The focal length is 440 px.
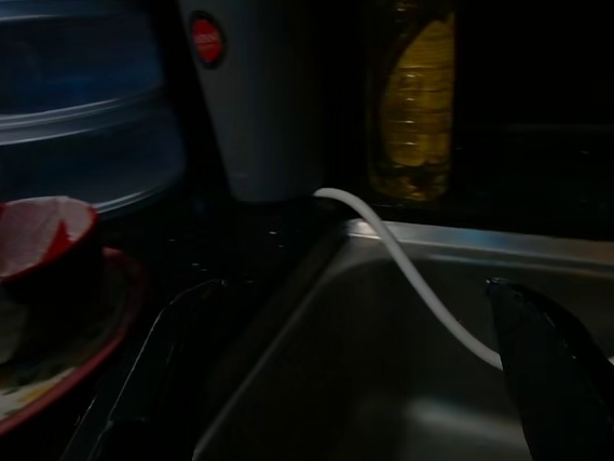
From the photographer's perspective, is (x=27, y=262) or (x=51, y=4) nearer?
(x=27, y=262)

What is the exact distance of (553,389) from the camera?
7.7 centimetres

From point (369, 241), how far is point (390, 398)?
167 mm

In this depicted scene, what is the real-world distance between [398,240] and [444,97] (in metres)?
0.13

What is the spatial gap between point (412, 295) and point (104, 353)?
254 mm

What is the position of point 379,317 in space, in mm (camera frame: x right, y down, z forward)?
(66, 80, 398)

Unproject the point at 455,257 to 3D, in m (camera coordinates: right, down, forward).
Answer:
(0.133, 0.024, 0.384)

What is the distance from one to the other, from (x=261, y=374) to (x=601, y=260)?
279 mm

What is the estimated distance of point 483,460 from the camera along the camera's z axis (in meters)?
0.41

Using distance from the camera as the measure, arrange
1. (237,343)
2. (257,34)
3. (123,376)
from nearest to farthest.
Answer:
1. (123,376)
2. (237,343)
3. (257,34)

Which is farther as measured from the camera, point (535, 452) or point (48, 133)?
point (48, 133)

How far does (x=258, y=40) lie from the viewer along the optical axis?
0.37m

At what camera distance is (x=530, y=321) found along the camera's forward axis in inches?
3.40

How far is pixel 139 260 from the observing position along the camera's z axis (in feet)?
1.24

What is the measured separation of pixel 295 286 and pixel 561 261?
8.65 inches

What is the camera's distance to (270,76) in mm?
388

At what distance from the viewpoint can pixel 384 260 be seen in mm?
397

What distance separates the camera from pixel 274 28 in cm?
37.1

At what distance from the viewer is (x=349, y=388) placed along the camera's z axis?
418 millimetres

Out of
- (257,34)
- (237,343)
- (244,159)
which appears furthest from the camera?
(244,159)

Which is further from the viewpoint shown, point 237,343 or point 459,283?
point 459,283

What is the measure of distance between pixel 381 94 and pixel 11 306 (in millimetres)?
337

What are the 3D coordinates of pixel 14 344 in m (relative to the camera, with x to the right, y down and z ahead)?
(-0.156, 0.061, 0.237)
